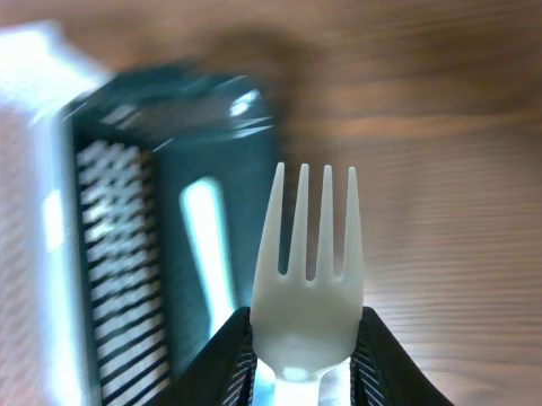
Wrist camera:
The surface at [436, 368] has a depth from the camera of 25.6 centimeters.
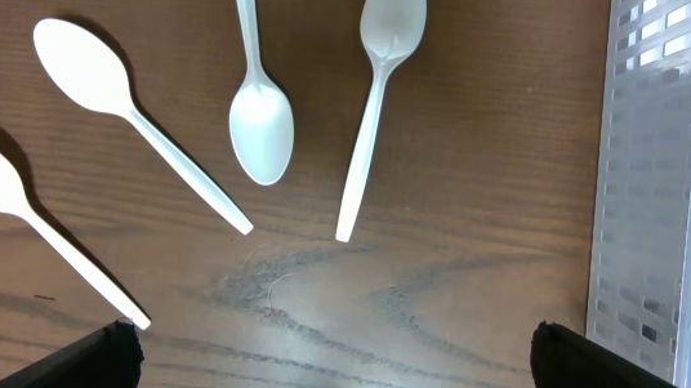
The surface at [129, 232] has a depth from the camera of 25.4 centimeters.
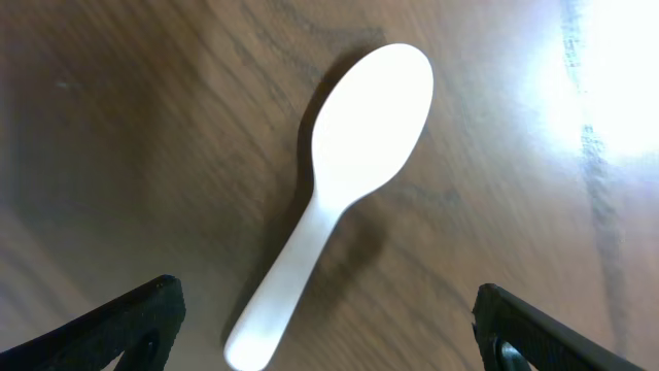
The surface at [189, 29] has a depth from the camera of 11.6 centimeters.
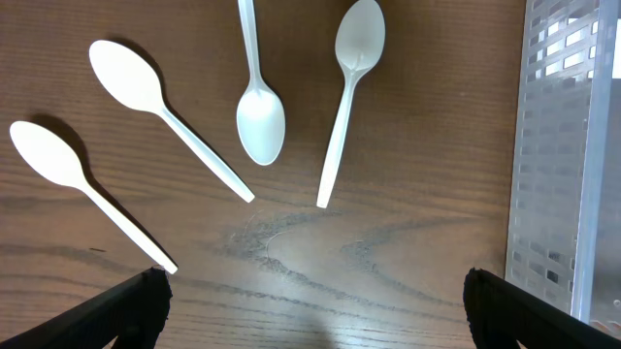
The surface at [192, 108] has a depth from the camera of 25.3 centimeters.
